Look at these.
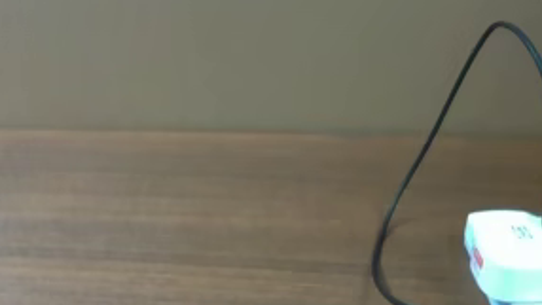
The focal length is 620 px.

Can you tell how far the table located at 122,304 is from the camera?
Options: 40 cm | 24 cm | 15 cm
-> 40 cm
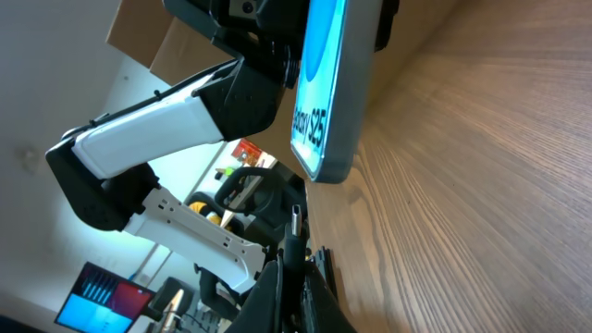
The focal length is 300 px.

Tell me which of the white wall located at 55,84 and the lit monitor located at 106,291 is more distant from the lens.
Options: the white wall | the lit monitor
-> the white wall
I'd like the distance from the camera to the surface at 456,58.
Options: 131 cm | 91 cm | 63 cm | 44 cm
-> 63 cm
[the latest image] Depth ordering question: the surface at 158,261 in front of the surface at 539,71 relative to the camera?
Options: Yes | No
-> No
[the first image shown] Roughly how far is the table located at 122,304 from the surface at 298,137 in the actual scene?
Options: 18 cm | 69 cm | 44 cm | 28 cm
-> 28 cm
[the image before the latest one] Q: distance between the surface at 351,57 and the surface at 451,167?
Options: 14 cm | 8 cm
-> 14 cm
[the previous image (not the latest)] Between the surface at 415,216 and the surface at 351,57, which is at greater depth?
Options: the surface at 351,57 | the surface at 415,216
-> the surface at 351,57
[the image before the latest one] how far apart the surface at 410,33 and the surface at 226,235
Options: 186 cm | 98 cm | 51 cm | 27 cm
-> 27 cm
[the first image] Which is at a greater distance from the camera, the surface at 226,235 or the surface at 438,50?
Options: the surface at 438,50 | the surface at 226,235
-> the surface at 438,50
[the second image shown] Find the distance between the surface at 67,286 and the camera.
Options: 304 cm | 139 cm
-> 304 cm
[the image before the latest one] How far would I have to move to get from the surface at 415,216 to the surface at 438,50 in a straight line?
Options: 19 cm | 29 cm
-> 19 cm
